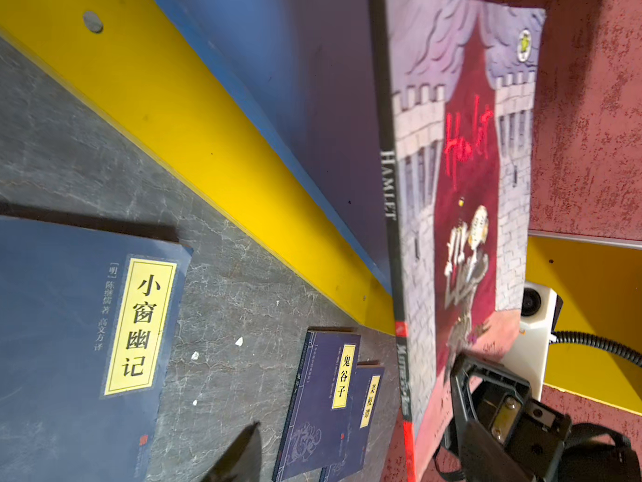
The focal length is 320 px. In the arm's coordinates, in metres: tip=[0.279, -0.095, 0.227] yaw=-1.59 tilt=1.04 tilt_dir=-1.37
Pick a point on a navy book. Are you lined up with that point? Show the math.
Navy book: pixel (49, 305)
Going straight down, the gripper lands at: (66, 298)
Error right in the picture: about -0.009 m
Error up in the picture: about -0.002 m
Picture right, in the arm's axes = (cos(yaw), sin(yaw)) = (cos(-1.59), sin(-1.59)) = (-0.019, -1.000)
Picture up, in the arm's axes = (-sin(yaw), cos(yaw)) = (1.000, -0.019)
Move = error right * picture right + error up * picture up = -0.009 * (-0.019, -1.000) + (-0.002) * (1.000, -0.019) = (-0.002, 0.009) m
Target = tip + move = (0.279, -0.095) + (-0.002, 0.009) = (0.277, -0.086) m
Length of the move = sqrt((-0.002)^2 + 0.009^2) = 0.009 m
Lined up (within 0.02 m)? 0.009 < 0.02, so yes
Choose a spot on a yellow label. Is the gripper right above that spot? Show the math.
Yellow label: pixel (145, 293)
Going straight down, the gripper lands at: (66, 298)
Error right in the picture: about 0.042 m
Error up in the picture: about -0.011 m
Picture right, in the arm's axes = (cos(yaw), sin(yaw)) = (cos(-1.59), sin(-1.59)) = (-0.019, -1.000)
Picture up, in the arm's axes = (-sin(yaw), cos(yaw)) = (1.000, -0.019)
Move = error right * picture right + error up * picture up = 0.042 * (-0.019, -1.000) + (-0.011) * (1.000, -0.019) = (-0.012, -0.042) m
Target = tip + move = (0.279, -0.095) + (-0.012, -0.042) = (0.267, -0.137) m
Length of the move = sqrt((-0.012)^2 + (-0.042)^2) = 0.044 m
Lined up (within 0.02 m)? 0.044 >= 0.02, so no
